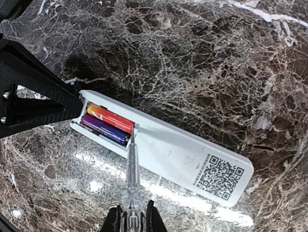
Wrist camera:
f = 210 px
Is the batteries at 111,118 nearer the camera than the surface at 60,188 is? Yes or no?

yes

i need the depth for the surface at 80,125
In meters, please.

0.170 meters from the camera.

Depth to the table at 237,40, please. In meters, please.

Somewhere near 0.149 meters.

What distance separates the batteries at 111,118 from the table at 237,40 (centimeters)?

About 11.6 centimeters.

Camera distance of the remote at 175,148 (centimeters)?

Roughly 14.4 centimeters from the viewpoint.

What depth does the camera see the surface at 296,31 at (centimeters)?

It's roughly 13.5 centimeters from the lens.

